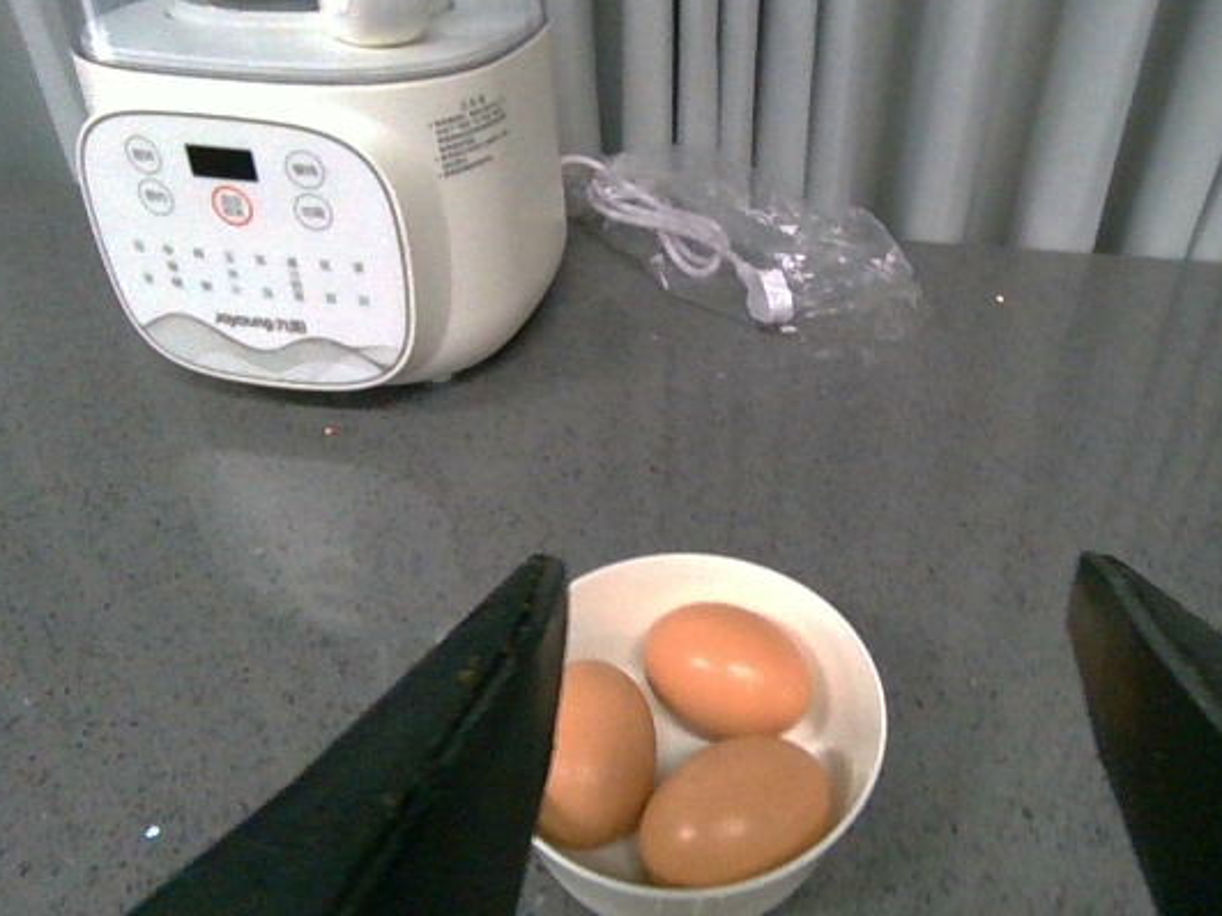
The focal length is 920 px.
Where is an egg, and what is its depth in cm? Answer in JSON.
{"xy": [601, 767], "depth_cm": 25.3}
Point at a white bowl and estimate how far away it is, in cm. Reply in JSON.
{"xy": [617, 599], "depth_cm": 30.8}
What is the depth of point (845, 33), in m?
0.595
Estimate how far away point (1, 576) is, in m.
0.358
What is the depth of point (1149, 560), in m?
0.393
